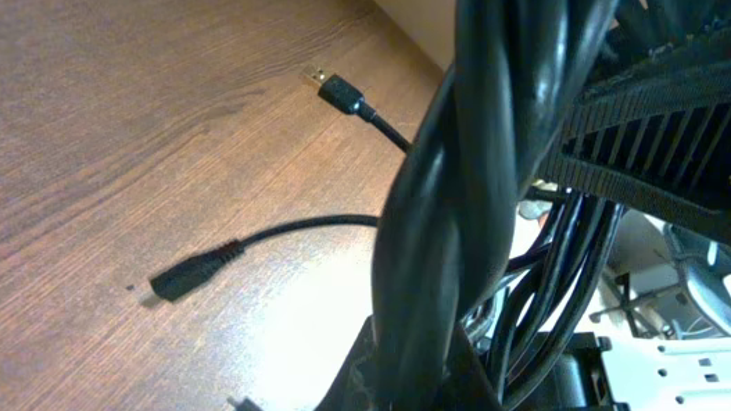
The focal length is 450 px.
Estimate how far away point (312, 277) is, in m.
0.411
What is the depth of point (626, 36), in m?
0.104
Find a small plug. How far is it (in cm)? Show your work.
Position in the image: (196, 270)
Endpoints: (156, 293), (243, 244)
Size in the image = sqrt((243 - 156)^2 + (293 - 244)^2) = 100 px
True size: about 7.4 cm
Depth = focal length * true size / size in the image = 450 * 7.4 / 100 = 33.3 cm
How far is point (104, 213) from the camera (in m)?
0.324
